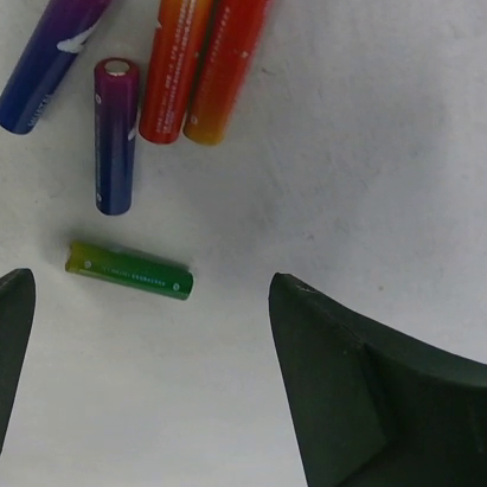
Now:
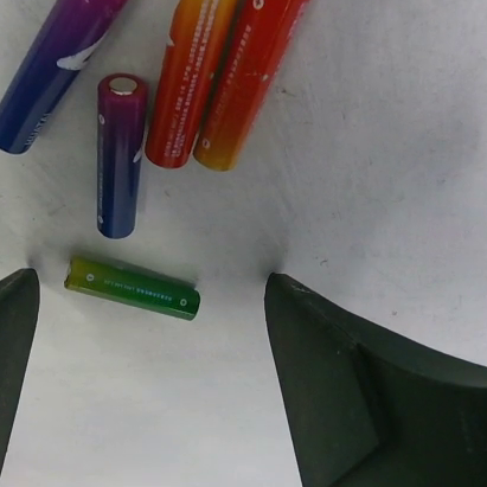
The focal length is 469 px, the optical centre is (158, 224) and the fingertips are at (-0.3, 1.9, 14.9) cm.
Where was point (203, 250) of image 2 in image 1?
[196, 228]
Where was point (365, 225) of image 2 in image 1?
[347, 199]
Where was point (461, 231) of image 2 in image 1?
[437, 202]
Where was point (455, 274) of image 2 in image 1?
[435, 246]
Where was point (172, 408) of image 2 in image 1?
[171, 396]
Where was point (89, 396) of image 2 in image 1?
[90, 384]
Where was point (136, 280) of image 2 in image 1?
[131, 265]
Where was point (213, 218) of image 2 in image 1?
[204, 195]
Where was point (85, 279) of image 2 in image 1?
[84, 265]
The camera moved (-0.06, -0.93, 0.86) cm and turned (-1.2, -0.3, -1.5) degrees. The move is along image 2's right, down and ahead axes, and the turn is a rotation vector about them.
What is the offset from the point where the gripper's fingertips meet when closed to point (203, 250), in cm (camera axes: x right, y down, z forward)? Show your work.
Match in image 1: (196, 228)
Lens distortion: small
Corrected for the turn = (196, 228) rotated by (1.2, 0.3, 1.5) degrees = (198, 219)
Parallax in y = 219 − 250 = -31 px
Pixels from centre = 219 − 224 = -5 px
Depth = (focal length × move down − pixels from centre × move ahead) / parallax = (469 × (-0.93) − (-5) × 0.86) / (-31) = (-436.17 − (-4.3)) / (-31) = -431.87 / (-31) = 13.9 cm
Right of the camera = (x − centre x) × depth / focal length = (203 − 158) × 13.9 / 469 = 1.3 cm
Down from the camera = (y − centre y) × depth / focal length = (250 − 224) × 13.9 / 469 = 0.8 cm
Offset = (right, down, depth) − fingertips = (1.3, 0.8, 13.9) − (-0.3, 1.9, 14.9) = (1.6, -1.1, -1.0) cm
Between the fingers? maybe
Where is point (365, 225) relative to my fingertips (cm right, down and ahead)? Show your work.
Match in image 1: (347, 199)
Lens distortion: small
Corrected for the turn = (347, 199) rotated by (1.2, 0.3, 1.5) degrees = (351, 194)
Parallax in y = 194 − 225 = -31 px
Pixels from centre = 194 − 224 = -30 px
Depth = (focal length × move down − pixels from centre × move ahead) / parallax = (469 × (-0.93) − (-30) × 0.86) / (-31) = (-436.17 − (-25.8)) / (-31) = -410.37 / (-31) = 13.2 cm
Right of the camera = (x − centre x) × depth / focal length = (365 − 158) × 13.2 / 469 = 5.8 cm
Down from the camera = (y − centre y) × depth / focal length = (225 − 224) × 13.2 / 469 = 0.0 cm
Offset = (right, down, depth) − fingertips = (5.8, 0.0, 13.2) − (-0.3, 1.9, 14.9) = (6.1, -1.9, -1.7) cm
Between the fingers? no
